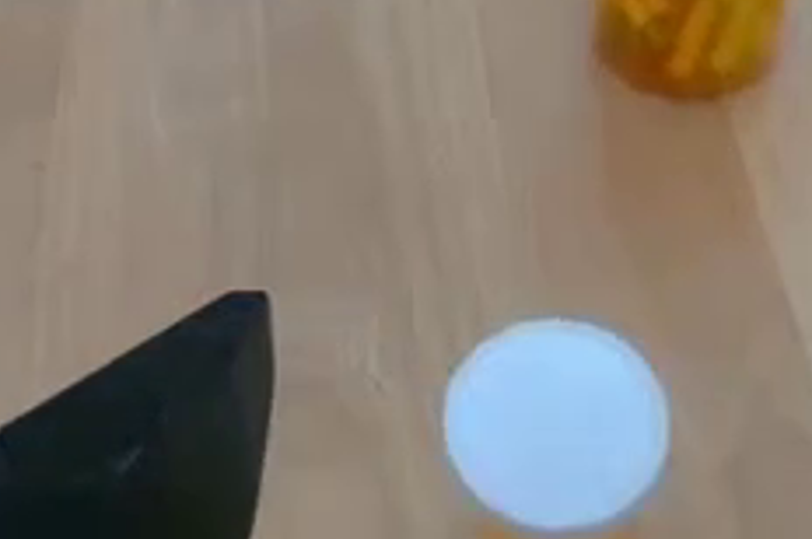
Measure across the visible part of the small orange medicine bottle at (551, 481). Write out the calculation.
Actual size: about 2.1 cm
Endpoints: (463, 481), (656, 481)
Size in pixels = 656 - 463 = 193 px
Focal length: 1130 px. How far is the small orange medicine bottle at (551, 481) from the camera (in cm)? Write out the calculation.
Depth = focal length * actual size / size in pixels = 1130 * 2.1 / 193 = 12.3 cm
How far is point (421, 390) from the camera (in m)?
0.199
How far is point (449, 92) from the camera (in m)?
0.239
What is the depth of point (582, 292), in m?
0.209
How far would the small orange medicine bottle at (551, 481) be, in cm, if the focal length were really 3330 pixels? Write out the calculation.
Depth = focal length * actual size / size in pixels = 3330 * 2.1 / 193 = 36.2 cm
